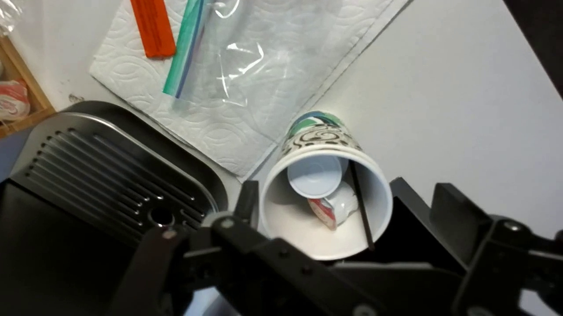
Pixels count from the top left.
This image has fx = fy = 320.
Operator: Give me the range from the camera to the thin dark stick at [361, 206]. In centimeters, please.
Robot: 23.9 cm.
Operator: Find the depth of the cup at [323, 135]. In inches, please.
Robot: 9.0 in.
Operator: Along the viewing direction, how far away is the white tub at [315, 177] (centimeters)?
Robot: 21.9 cm.
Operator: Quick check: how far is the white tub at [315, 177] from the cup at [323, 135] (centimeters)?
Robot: 3.1 cm.
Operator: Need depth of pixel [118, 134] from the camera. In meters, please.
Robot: 0.288 m.
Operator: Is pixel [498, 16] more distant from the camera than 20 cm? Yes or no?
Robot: Yes.
